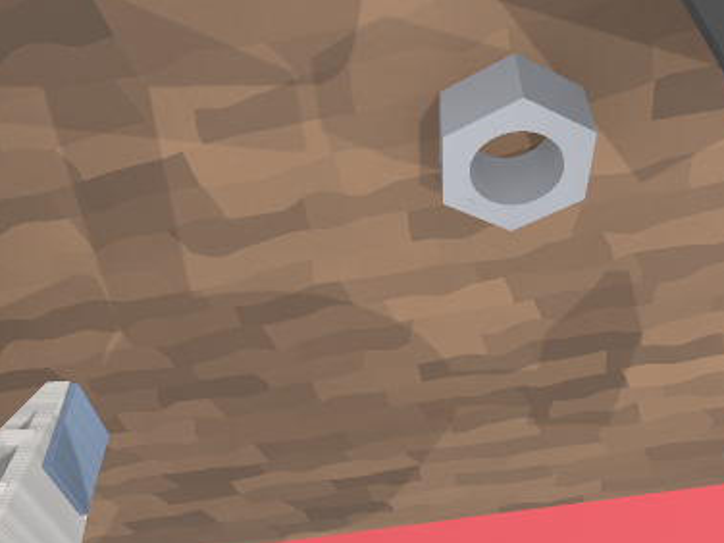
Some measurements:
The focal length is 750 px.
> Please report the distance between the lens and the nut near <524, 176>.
Close to 14.0 centimeters.
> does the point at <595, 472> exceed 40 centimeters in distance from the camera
no
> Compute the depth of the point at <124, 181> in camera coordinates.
Maybe 15.3 centimeters.
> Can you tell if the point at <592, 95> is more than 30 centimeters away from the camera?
no
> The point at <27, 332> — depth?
Around 18.9 centimeters.
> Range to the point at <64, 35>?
I'd say 12.9 centimeters.
